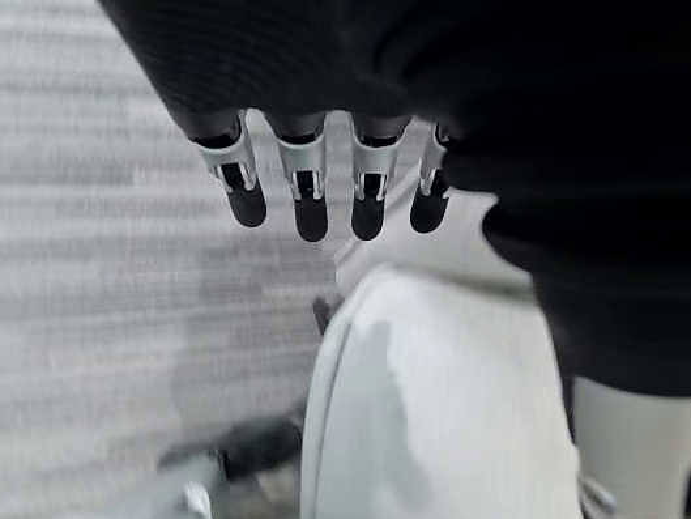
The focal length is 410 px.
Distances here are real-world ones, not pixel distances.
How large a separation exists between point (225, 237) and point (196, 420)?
0.261 m

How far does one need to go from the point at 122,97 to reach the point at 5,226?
0.234m

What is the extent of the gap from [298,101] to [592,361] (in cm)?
6.9

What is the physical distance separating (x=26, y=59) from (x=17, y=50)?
0.65 inches

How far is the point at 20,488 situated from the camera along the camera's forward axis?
482 mm

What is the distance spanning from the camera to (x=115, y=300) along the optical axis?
0.545 meters

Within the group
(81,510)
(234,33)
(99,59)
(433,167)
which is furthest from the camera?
(99,59)

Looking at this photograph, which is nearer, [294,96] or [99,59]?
[294,96]

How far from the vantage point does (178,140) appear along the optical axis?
1.977 feet

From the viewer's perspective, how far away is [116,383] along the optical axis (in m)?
0.529

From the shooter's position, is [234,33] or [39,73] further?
[39,73]

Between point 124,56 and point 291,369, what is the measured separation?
1.678ft

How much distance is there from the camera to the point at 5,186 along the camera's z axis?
0.531 m

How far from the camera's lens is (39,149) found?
54.8 cm

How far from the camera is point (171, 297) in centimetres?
56.5

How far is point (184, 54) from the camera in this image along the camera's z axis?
2.78 inches

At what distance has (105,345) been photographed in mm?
533

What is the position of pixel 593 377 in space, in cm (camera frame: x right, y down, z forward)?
(4.0, 1.9, 6.6)

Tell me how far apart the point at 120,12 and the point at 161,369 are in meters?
0.561

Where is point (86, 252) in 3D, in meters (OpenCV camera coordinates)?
(-0.349, -0.008, 0.545)

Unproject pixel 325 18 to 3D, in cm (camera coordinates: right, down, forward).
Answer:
(-0.3, -3.5, 6.2)

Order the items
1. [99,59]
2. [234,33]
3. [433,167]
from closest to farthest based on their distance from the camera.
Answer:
[234,33], [433,167], [99,59]

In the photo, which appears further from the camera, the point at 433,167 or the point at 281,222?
the point at 281,222
